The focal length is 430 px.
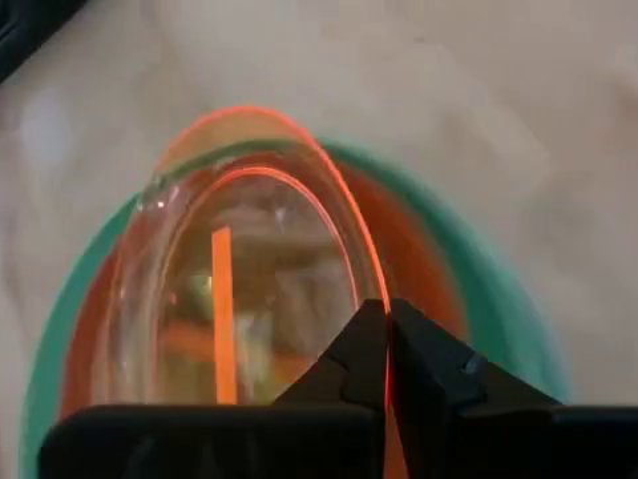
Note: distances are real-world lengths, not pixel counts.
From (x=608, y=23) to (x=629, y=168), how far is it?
81 mm

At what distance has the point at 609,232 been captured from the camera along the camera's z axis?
18.5 centimetres

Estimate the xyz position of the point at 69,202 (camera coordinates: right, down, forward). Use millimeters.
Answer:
(-192, -28, 338)

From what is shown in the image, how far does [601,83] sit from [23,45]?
1.560ft

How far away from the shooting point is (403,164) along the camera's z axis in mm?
235

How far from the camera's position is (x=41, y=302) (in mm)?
320

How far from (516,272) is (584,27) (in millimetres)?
134

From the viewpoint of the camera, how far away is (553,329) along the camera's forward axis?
0.604 feet

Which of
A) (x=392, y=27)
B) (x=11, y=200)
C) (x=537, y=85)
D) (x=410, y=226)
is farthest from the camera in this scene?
(x=11, y=200)

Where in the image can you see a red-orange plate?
(425, 266)

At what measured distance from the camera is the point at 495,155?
0.707 ft

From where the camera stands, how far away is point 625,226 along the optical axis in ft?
0.601

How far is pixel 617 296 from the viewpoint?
0.178 meters

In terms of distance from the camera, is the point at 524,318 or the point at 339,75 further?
the point at 339,75

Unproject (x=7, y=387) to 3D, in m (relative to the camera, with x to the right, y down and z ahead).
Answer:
(-0.220, 0.105, 0.310)

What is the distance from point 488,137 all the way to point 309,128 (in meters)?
0.107

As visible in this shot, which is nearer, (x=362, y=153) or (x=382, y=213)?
(x=382, y=213)

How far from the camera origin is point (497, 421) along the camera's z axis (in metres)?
0.045
